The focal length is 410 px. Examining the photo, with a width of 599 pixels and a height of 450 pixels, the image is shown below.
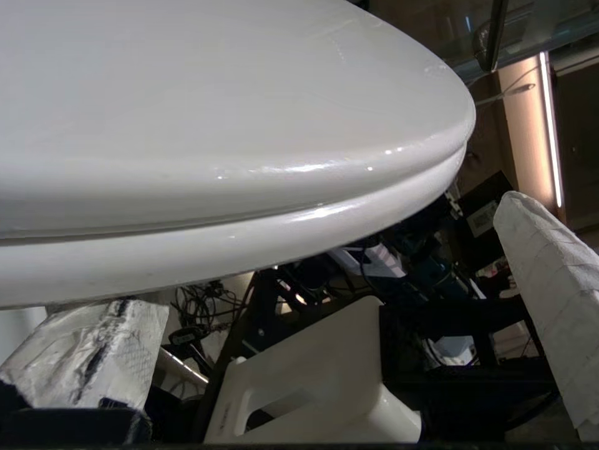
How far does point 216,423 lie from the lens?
1.516ft

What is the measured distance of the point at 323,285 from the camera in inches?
27.58

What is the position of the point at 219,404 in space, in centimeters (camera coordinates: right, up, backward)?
(-9.6, -21.5, -48.4)

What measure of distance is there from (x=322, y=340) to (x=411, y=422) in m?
0.128

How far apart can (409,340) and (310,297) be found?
0.331 m

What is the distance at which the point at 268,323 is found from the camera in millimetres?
598

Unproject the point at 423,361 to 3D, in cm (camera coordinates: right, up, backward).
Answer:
(11.2, -12.4, -36.3)

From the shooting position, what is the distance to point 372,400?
0.340 m

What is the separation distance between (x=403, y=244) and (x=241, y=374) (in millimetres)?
332

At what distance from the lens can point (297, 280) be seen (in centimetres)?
69.6

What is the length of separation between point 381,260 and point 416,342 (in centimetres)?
28.6

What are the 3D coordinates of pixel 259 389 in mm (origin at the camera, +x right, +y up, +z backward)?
(-44, -186, -456)

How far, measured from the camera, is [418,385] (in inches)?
13.37

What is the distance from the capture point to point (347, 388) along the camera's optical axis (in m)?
0.367

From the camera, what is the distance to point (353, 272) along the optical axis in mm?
688

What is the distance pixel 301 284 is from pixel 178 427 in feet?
0.937

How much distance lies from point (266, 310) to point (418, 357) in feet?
0.983

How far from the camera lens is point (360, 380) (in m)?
0.363
